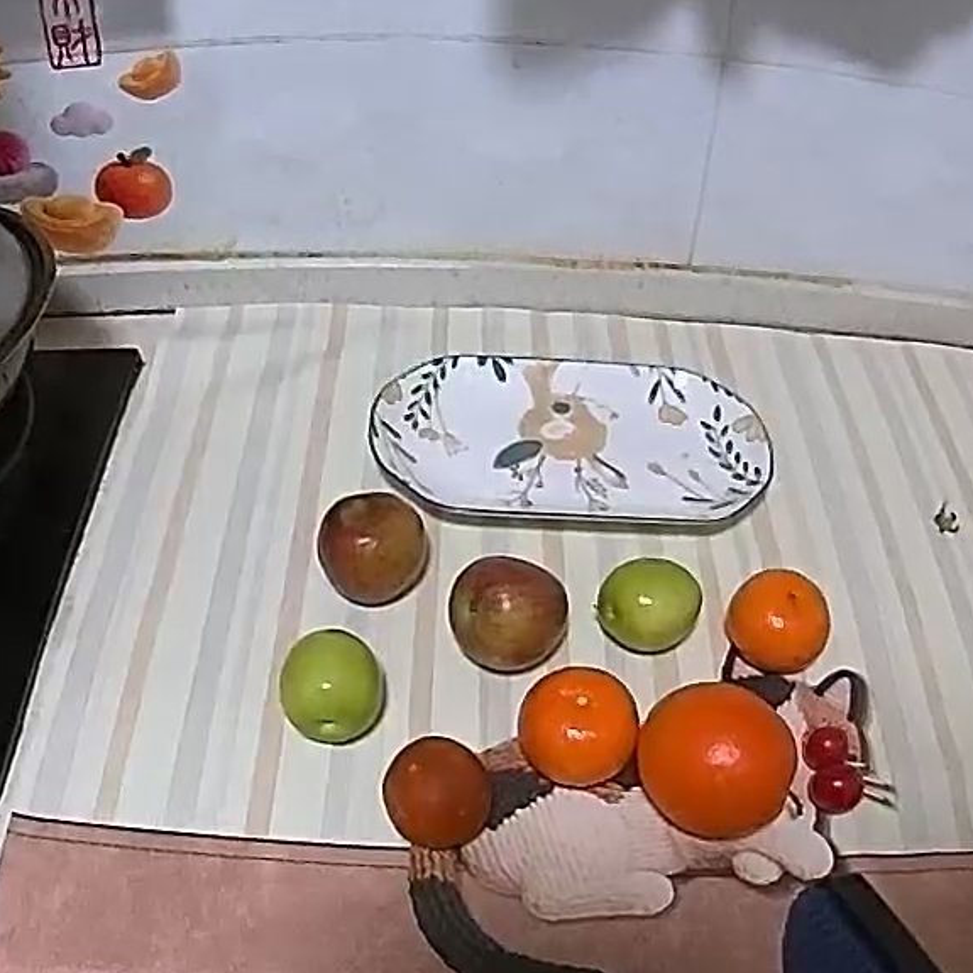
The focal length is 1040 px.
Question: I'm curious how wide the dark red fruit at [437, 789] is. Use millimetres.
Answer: 57 millimetres

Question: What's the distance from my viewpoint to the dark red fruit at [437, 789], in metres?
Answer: 0.505 metres

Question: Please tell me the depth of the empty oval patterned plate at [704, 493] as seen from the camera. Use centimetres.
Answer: 67.4 centimetres

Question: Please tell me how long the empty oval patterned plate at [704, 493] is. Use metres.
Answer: 0.284 metres

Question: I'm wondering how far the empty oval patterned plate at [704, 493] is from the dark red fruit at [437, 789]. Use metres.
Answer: 0.306 metres

